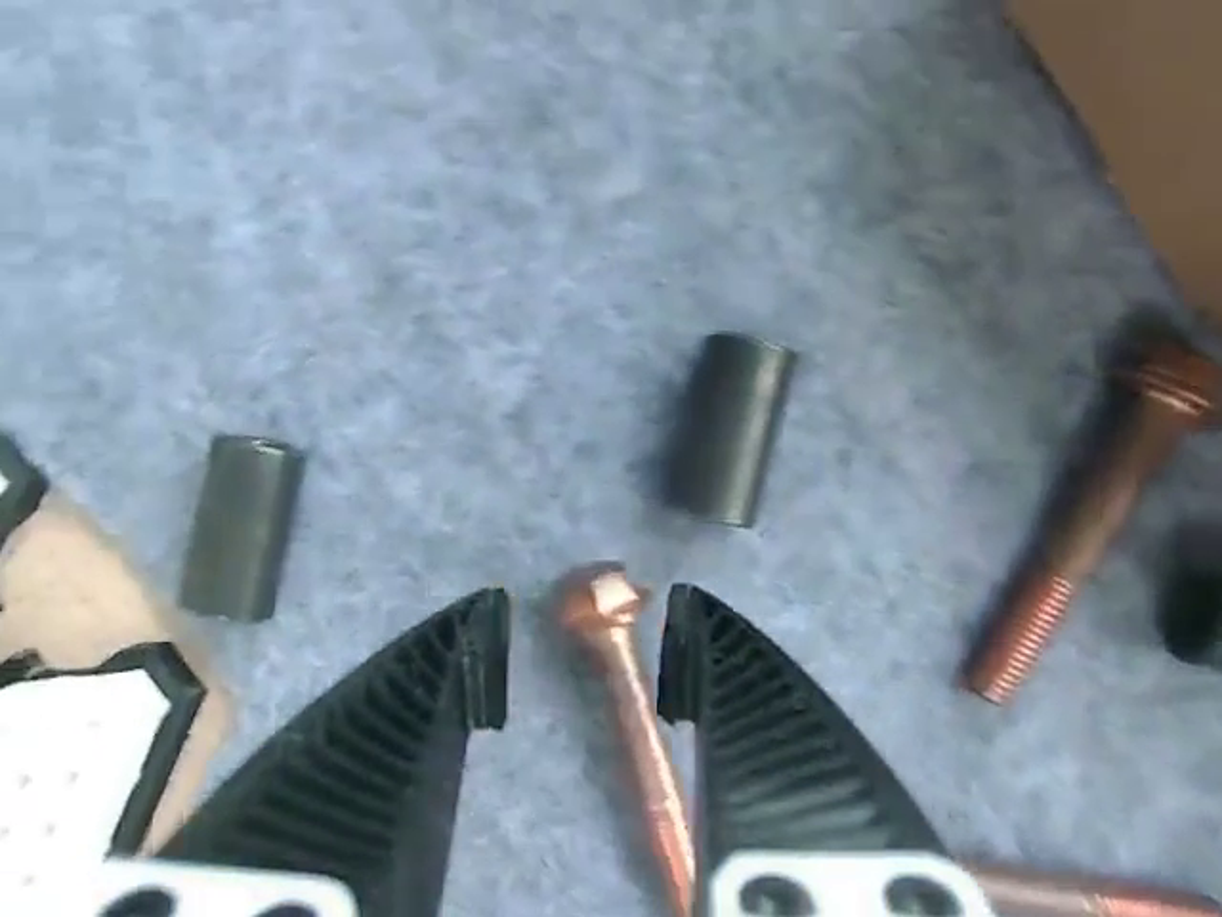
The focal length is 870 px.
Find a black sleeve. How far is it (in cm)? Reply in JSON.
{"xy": [726, 453], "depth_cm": 16.6}
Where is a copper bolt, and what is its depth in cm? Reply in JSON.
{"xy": [621, 669], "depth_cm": 17.2}
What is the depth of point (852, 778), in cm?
8.9
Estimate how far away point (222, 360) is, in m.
0.18
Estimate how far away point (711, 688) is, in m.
0.10
